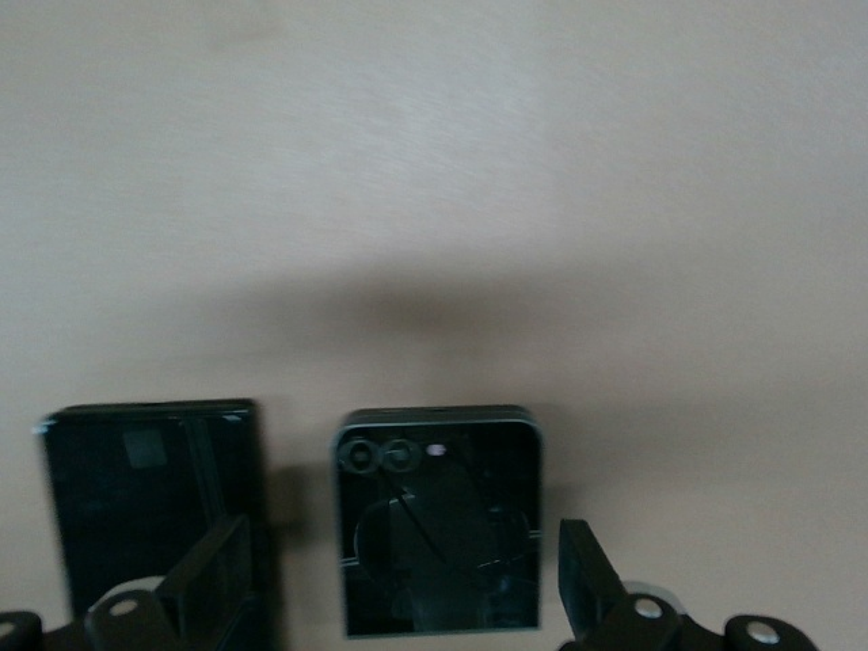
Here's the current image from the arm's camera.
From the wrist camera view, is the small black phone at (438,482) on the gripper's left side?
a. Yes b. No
b. No
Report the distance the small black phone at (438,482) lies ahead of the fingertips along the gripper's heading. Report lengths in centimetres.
0.9 cm
